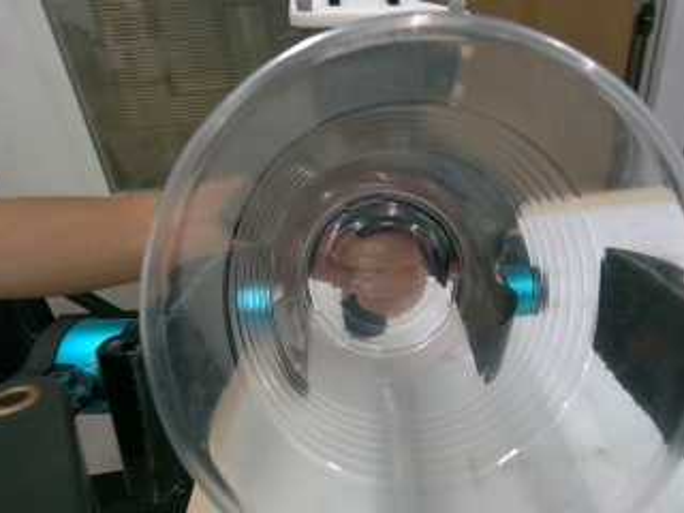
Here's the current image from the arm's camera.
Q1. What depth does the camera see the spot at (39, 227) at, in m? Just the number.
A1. 0.346

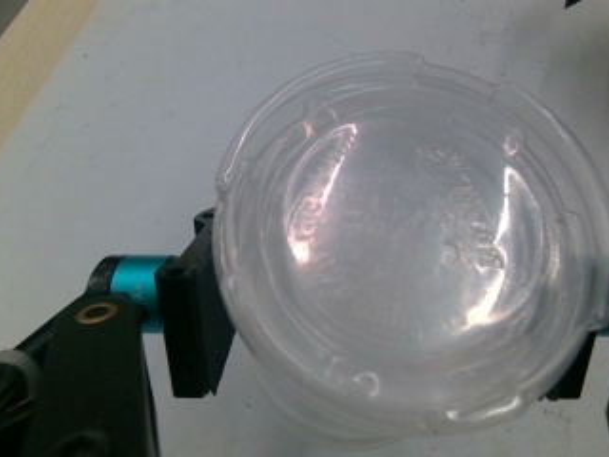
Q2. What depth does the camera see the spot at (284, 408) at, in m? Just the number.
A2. 0.210

